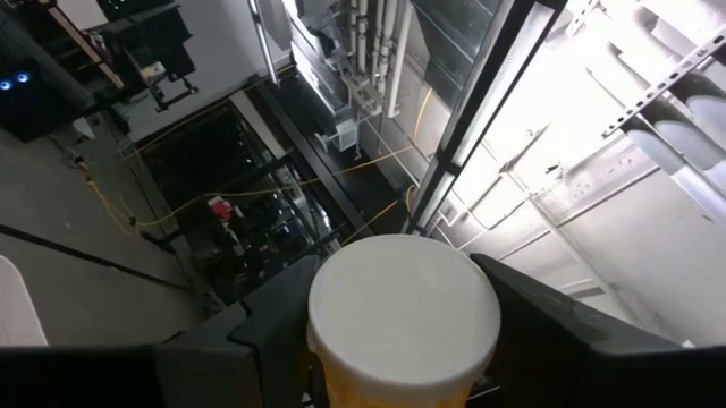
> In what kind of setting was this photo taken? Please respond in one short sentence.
It was taken indoors, in a cluttered space resembling a workshop or laboratory.
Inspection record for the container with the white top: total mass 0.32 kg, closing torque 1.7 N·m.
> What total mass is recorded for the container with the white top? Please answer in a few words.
0.32 kg
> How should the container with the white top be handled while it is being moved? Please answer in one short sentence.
It should be held steadily around its sides, without squeezing it too hard.
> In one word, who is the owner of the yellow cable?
Indeterminable.
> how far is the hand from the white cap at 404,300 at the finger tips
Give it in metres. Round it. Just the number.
0.02
